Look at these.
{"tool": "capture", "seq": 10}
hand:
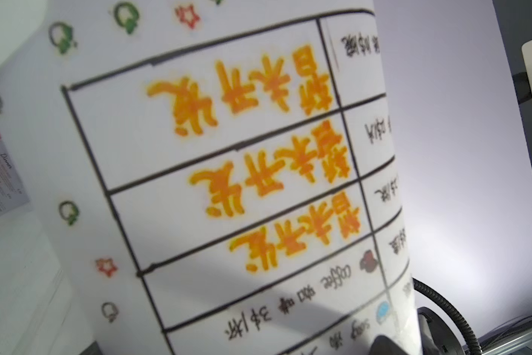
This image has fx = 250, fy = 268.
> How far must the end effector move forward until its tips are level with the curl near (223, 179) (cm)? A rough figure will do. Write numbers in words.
one centimetre
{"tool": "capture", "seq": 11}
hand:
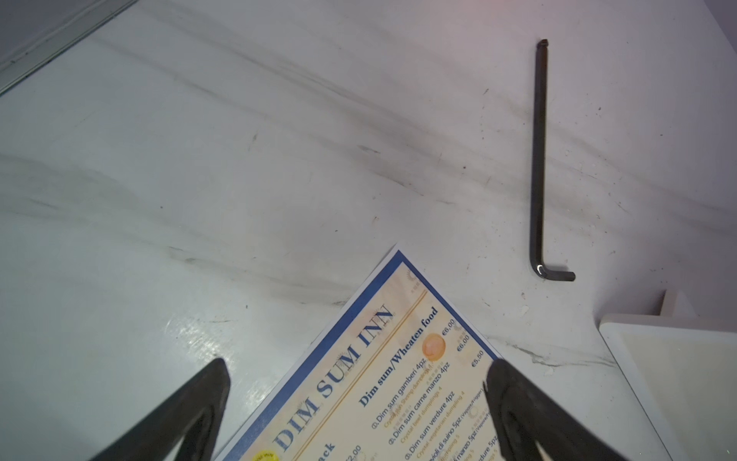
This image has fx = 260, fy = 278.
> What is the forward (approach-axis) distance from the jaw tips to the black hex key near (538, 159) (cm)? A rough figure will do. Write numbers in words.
sixteen centimetres
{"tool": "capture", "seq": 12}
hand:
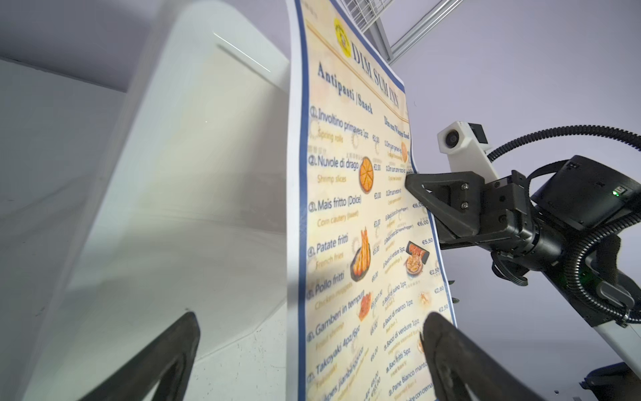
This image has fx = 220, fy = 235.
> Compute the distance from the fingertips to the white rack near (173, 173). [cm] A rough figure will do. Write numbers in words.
eight centimetres
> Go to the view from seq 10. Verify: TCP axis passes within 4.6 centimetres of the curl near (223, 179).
no
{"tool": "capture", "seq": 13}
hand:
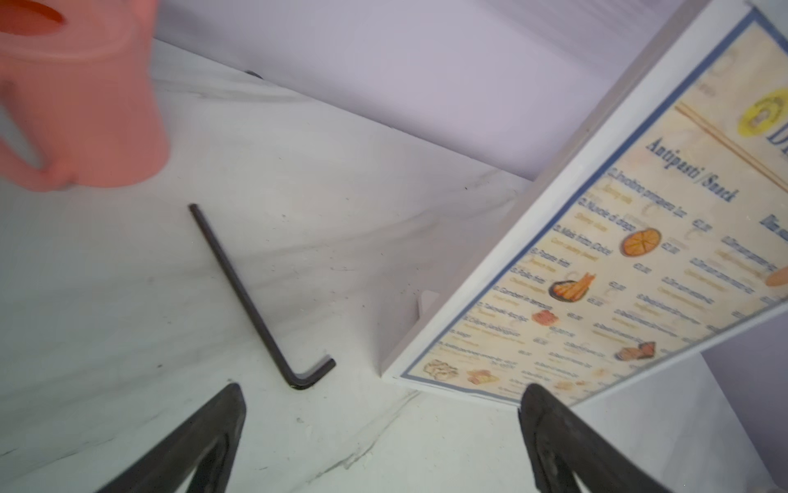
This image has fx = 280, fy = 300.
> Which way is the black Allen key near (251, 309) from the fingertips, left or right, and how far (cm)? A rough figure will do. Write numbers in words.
twelve centimetres to the left
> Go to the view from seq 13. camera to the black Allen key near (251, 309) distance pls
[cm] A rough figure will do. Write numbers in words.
twenty-five centimetres
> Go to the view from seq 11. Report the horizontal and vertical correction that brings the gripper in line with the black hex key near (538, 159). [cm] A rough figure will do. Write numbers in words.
fifteen centimetres to the right; four centimetres up
